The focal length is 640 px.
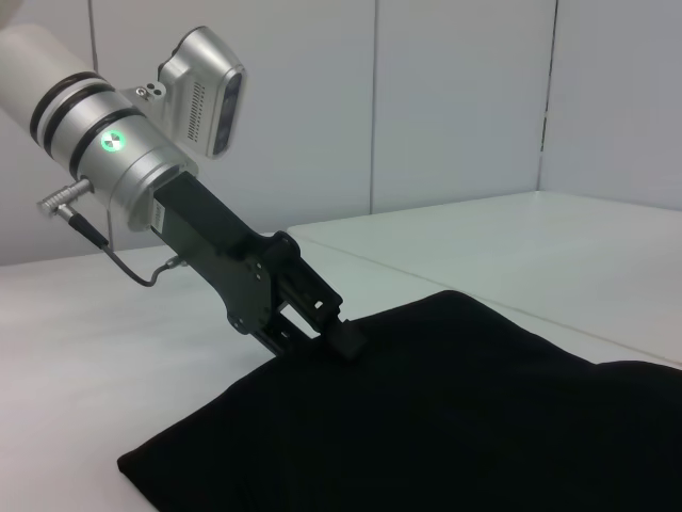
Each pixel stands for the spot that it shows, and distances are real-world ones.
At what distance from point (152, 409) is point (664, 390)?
0.32 meters

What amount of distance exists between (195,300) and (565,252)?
451 mm

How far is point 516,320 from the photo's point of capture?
552 mm

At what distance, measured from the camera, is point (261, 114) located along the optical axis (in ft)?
2.97

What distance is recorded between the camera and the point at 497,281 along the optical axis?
0.67 meters

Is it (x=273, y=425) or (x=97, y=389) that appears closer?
(x=273, y=425)

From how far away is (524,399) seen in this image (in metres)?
0.40

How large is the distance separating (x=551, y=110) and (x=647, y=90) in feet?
0.60

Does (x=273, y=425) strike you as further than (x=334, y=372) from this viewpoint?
No

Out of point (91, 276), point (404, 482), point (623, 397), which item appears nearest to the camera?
point (404, 482)

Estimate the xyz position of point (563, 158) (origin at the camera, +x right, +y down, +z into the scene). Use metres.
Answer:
(0.400, -0.184, 1.205)

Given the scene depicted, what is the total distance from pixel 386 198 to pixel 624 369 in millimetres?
655

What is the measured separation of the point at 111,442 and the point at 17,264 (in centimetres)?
49.2

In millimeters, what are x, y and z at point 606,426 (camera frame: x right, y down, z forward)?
(148, 96, 372)

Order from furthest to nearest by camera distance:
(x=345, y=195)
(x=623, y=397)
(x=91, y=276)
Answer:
(x=345, y=195) > (x=91, y=276) > (x=623, y=397)

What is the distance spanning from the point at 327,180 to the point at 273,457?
0.68 m

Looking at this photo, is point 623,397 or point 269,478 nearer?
point 269,478

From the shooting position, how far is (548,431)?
0.37 meters

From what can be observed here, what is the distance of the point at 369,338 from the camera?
0.48 meters

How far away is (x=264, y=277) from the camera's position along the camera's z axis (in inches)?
16.06

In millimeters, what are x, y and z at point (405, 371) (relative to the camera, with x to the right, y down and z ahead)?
(39, 78, 440)

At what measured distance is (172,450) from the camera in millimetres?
347

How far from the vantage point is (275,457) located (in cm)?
34.2
